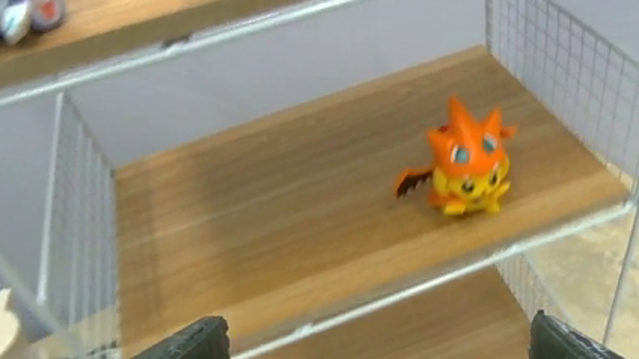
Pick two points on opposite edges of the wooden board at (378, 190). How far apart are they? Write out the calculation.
Actual size ≈ 28.5 cm
Endpoints: (119, 280), (561, 127)
Size in pixels = √((561 − 119)² + (280 − 127)²) = 468 px
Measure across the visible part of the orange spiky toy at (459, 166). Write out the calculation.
Actual size ≈ 5.2 cm
Endpoints: (443, 213), (476, 119)
Size in pixels = √((476 − 443)² + (213 − 119)²) = 100 px
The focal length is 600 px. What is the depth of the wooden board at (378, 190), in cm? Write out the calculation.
Depth = focal length × actual size / size in pixels = 600 × 28.5 / 468 = 36.5 cm
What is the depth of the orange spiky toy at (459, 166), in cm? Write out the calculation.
Depth = focal length × actual size / size in pixels = 600 × 5.2 / 100 = 31.2 cm
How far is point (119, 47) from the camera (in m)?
0.185
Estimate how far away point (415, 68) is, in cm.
44.7
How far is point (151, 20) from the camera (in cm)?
18.3
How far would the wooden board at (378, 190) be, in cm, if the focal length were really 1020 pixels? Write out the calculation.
Depth = focal length × actual size / size in pixels = 1020 × 28.5 / 468 = 62.1 cm
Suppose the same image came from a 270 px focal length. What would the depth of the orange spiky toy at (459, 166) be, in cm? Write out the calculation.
Depth = focal length × actual size / size in pixels = 270 × 5.2 / 100 = 14.0 cm
